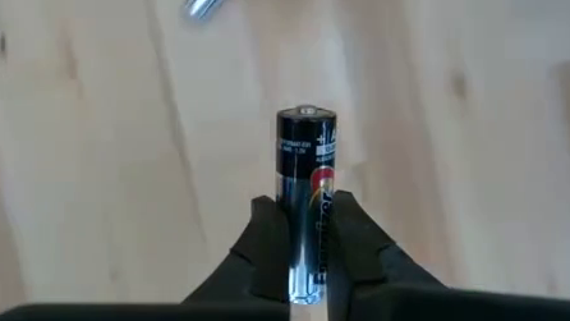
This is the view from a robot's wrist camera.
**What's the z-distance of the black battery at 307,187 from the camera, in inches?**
Close to 3.7 inches.

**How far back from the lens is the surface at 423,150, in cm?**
Close to 22.0 centimetres.

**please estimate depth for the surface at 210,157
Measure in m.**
Close to 0.205 metres.

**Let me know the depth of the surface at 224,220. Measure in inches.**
Depth: 8.1 inches.

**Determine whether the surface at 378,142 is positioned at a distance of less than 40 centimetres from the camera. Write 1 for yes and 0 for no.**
1

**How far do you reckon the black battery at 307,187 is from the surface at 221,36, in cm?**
Roughly 13.4 centimetres in a straight line.

